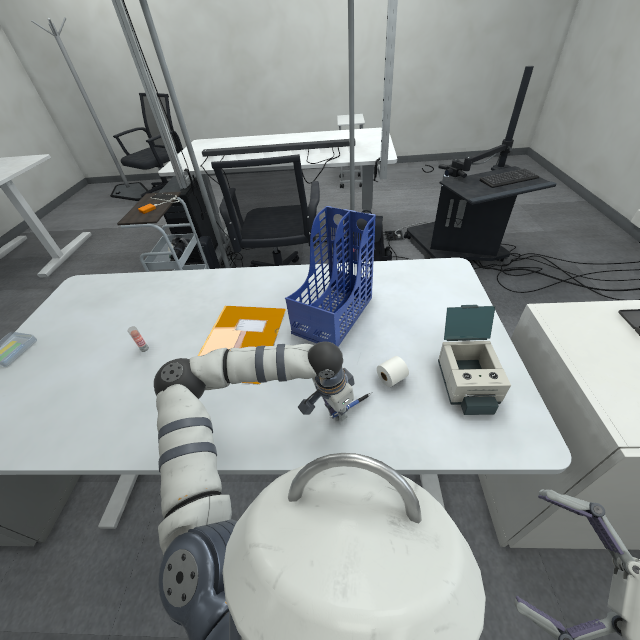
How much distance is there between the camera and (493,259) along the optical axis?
238.1cm

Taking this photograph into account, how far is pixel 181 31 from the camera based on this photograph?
130.37 inches

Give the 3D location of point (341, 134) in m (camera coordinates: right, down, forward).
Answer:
(0.167, -1.438, 2.569)

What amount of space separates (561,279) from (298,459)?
7.701 feet

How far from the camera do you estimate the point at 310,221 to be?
76.32 inches

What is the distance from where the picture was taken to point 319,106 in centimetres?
372.1

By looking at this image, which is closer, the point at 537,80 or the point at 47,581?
the point at 47,581

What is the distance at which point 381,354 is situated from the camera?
3.122ft

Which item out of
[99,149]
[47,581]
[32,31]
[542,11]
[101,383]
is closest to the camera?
[101,383]

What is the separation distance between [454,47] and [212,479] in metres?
4.388

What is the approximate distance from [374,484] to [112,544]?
5.261ft

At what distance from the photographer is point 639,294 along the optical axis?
211.6 centimetres

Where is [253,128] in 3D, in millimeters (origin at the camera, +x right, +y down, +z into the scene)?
(-781, -2248, 3892)

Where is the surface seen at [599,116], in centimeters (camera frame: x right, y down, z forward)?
(242.8, -176.8, 288.0)

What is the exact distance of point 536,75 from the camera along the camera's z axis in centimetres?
347.3

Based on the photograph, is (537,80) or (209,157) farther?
(537,80)

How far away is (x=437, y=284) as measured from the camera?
116.1 centimetres

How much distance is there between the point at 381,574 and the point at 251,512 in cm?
8.2

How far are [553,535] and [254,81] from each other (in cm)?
436.7

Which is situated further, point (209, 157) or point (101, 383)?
point (209, 157)

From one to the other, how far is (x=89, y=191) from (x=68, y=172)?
0.291 m

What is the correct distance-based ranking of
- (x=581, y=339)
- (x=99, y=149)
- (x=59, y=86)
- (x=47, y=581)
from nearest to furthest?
(x=581, y=339)
(x=47, y=581)
(x=59, y=86)
(x=99, y=149)

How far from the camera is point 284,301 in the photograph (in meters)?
1.156
